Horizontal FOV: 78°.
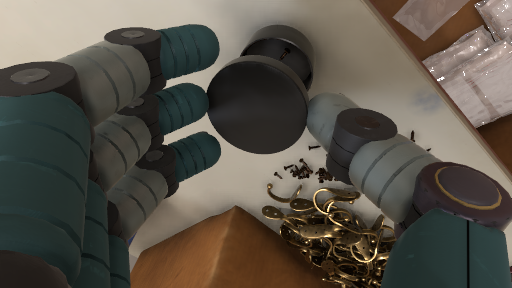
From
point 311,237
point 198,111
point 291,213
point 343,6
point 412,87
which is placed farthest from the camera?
point 291,213

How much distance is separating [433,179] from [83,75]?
0.14 meters

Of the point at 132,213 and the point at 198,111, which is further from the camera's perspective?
the point at 198,111

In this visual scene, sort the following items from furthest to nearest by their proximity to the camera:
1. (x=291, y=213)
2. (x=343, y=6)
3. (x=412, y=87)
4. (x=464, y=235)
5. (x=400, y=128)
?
(x=291, y=213)
(x=400, y=128)
(x=412, y=87)
(x=343, y=6)
(x=464, y=235)

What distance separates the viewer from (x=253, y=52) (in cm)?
25.9

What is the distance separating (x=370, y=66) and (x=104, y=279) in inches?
8.91

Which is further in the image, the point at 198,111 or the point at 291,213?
the point at 291,213

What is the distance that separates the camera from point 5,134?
3.11 inches

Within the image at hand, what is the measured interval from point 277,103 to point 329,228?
0.23 meters

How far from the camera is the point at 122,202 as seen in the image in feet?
0.53

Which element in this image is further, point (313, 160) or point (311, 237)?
point (311, 237)

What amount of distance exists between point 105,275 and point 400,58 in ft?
0.77

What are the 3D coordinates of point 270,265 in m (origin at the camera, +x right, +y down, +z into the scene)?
(0.019, 0.159, 0.413)

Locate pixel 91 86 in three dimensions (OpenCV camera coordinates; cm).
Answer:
(-6.2, -2.2, 11.8)

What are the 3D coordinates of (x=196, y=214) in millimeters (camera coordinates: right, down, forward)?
(-88, 105, 468)

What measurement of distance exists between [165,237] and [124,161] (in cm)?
43.5

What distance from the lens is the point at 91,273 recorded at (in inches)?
3.76

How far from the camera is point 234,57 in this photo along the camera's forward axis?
269mm

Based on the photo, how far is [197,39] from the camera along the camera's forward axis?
16.4 centimetres

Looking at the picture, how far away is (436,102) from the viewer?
10.04 inches

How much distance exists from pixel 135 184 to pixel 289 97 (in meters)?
0.10

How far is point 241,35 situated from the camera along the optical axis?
0.831ft

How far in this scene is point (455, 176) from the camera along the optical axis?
124 mm
